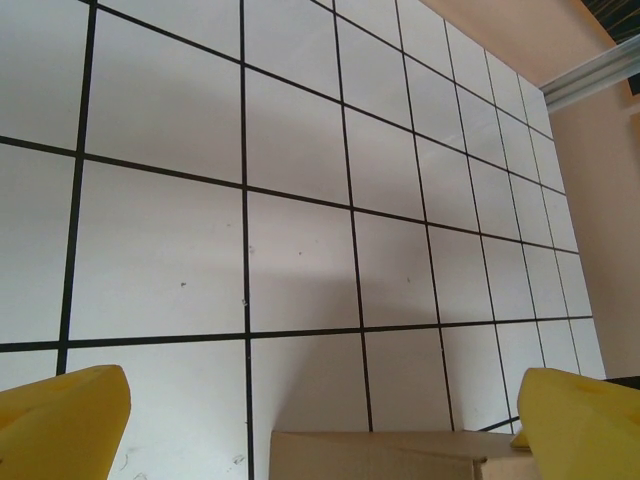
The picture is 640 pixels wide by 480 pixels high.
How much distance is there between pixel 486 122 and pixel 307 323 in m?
0.409

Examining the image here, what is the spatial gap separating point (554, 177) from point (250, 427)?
0.627 metres

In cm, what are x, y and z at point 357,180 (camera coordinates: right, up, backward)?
(3.4, 5.4, -34.6)

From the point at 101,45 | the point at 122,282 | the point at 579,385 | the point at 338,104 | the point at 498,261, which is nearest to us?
the point at 579,385

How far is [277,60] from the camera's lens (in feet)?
1.051

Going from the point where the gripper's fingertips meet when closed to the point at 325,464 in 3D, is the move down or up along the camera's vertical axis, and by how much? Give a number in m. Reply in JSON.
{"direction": "down", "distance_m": 0.080}

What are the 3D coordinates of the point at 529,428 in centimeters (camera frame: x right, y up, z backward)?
(4.9, -4.3, -9.1)

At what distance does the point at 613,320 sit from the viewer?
620 mm

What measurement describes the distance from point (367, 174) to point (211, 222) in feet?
0.526

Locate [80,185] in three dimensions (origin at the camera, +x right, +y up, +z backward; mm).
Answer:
(-128, 31, -211)

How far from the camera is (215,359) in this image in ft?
0.768

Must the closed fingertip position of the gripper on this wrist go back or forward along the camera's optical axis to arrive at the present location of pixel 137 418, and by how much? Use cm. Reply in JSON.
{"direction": "forward", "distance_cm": 10.8}

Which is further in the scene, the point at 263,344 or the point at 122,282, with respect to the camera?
the point at 263,344

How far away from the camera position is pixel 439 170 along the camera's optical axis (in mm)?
431

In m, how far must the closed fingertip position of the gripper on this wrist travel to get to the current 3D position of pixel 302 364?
0.183

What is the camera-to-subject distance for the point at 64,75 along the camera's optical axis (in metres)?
0.219

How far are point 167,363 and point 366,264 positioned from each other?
0.174 m

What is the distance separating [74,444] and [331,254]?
24.2 cm

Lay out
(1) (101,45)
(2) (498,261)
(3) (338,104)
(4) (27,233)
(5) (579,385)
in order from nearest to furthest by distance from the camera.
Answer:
(5) (579,385) < (4) (27,233) < (1) (101,45) < (3) (338,104) < (2) (498,261)

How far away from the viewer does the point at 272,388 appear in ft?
0.827

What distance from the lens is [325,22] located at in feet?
1.212

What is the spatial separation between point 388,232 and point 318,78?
149mm

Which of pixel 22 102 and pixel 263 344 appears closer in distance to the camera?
pixel 22 102

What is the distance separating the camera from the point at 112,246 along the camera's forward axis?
214 millimetres

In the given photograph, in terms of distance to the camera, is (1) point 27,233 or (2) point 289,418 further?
(2) point 289,418

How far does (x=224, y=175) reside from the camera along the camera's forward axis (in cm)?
26.7

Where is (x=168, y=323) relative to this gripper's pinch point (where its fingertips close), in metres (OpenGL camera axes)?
(-0.086, -0.012, -0.129)
